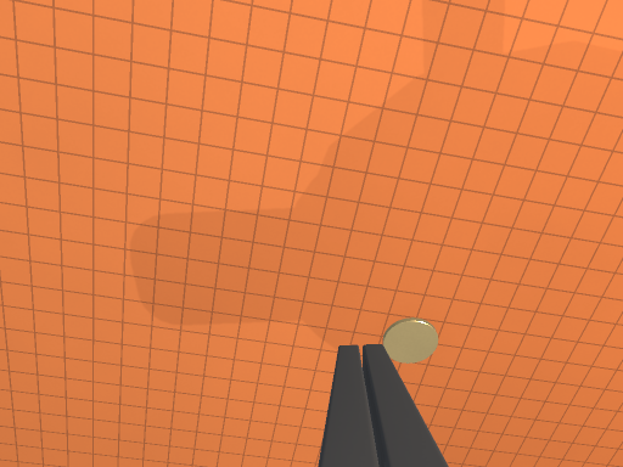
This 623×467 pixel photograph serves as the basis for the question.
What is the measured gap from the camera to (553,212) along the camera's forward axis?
0.17 m

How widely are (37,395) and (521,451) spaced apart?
187 millimetres

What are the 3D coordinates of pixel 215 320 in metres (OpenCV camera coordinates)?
(-0.032, 0.029, 0.188)

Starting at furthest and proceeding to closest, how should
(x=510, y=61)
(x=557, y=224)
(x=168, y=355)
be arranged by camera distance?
(x=168, y=355) → (x=557, y=224) → (x=510, y=61)

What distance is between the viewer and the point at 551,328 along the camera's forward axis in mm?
192

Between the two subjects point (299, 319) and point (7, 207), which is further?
point (299, 319)

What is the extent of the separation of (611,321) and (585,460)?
0.232 ft

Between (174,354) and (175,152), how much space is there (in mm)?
75

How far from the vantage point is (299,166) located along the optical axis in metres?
0.16

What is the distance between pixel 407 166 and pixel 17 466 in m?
0.19

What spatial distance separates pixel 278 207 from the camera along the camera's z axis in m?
0.17

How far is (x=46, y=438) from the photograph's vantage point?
0.21 meters

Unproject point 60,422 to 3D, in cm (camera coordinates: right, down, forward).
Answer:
(-9.5, 7.1, 21.1)

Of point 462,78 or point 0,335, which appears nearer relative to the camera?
point 462,78

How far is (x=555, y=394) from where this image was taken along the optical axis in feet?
0.68

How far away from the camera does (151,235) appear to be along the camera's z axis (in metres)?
0.17

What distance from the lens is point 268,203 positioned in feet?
0.55
